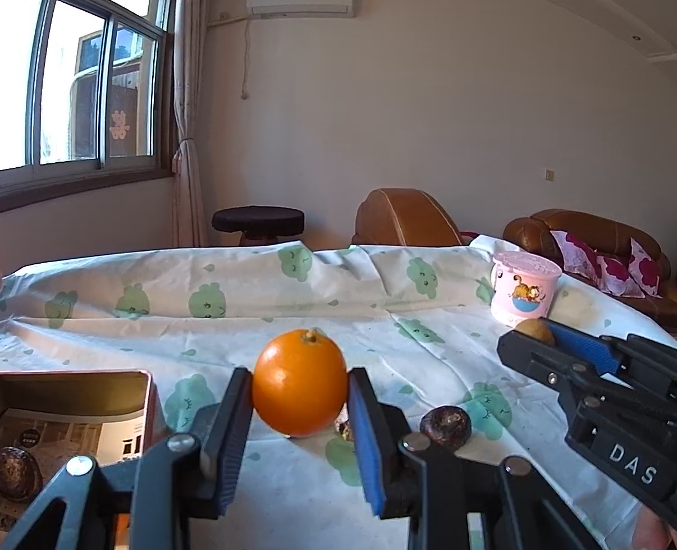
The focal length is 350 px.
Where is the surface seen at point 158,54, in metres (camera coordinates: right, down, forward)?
(-1.135, -1.496, 1.704)

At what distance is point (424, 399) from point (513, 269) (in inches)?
8.97

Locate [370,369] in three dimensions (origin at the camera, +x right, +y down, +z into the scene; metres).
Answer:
(0.030, 0.085, 0.301)

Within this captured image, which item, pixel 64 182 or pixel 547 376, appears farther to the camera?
pixel 64 182

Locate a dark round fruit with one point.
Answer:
(12, 472)

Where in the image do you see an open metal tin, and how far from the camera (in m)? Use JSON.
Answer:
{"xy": [45, 384], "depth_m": 0.169}

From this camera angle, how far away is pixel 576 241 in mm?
1966

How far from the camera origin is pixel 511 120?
2269 mm

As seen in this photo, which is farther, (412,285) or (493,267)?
(493,267)

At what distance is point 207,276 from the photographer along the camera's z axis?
389 mm

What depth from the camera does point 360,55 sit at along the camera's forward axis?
2.151 meters

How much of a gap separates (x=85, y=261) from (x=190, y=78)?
6.863 feet

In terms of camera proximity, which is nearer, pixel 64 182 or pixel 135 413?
pixel 135 413

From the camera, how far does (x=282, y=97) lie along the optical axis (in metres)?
2.250

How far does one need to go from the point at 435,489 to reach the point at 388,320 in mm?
350

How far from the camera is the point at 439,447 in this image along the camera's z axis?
0.075 meters

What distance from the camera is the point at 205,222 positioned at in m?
2.290

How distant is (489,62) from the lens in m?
2.129

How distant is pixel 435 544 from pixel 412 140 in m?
2.583

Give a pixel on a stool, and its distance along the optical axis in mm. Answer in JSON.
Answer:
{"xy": [258, 220], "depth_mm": 1986}
